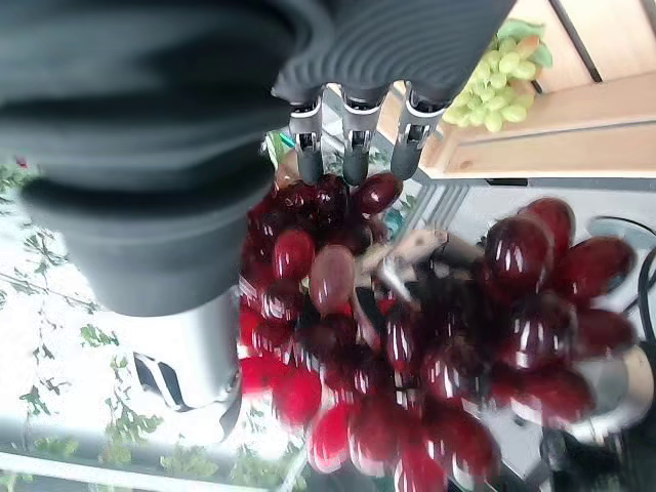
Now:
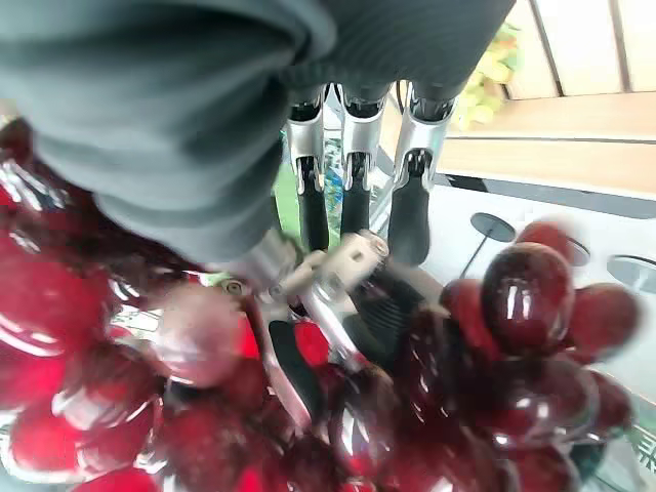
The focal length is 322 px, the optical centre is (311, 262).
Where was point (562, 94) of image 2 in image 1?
[596, 81]
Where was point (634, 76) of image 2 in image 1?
out of view
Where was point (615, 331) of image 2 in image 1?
moved
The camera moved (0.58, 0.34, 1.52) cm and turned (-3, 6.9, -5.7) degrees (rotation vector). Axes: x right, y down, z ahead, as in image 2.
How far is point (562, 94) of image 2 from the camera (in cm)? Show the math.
Match in image 1: (596, 81)
Lens distortion: small
Without the rotation = (596, 81) rotated by (3, -6.9, 5.7) degrees = (555, 103)
Shift in y = 103 - 94 = 9 px, too small to triangulate
Depth ≈ 43.8 cm
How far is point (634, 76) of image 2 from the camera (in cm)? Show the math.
Match in image 1: out of view, so can't triangulate
Depth ≈ 35.0 cm
